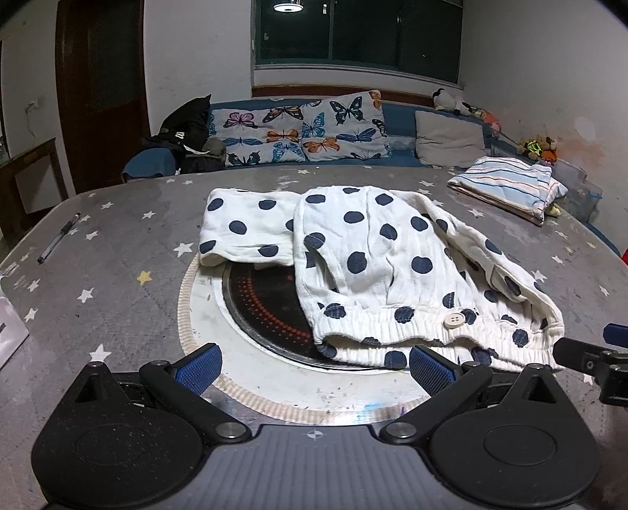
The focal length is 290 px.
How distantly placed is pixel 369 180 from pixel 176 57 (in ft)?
6.114

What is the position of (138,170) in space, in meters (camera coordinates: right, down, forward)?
(-0.806, -0.489, 1.115)

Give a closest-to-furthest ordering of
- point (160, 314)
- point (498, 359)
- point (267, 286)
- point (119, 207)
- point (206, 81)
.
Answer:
point (498, 359), point (160, 314), point (267, 286), point (119, 207), point (206, 81)

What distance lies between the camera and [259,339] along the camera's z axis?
0.225 metres

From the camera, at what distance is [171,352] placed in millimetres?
207

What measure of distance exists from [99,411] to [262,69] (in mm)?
2594

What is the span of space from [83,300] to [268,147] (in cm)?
155.4

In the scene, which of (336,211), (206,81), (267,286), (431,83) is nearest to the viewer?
(267,286)

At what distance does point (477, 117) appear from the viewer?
1.841m

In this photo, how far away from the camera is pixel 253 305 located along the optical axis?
255 mm

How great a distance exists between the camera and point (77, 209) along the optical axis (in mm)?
438

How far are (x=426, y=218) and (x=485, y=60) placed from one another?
2787 mm

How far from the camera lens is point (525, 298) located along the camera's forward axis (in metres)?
0.224

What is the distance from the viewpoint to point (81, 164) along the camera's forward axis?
66.61 inches

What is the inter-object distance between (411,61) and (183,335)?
3.010m

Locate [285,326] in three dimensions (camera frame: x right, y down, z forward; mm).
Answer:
(-24, 41, 239)

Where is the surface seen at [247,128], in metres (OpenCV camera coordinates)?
(-0.410, -0.894, 1.597)

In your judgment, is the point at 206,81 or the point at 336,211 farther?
the point at 206,81

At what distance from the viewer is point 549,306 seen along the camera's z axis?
200mm

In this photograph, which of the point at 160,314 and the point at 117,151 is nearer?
the point at 160,314

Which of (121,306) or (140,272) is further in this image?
(140,272)

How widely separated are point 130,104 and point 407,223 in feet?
7.330

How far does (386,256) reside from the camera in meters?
0.276
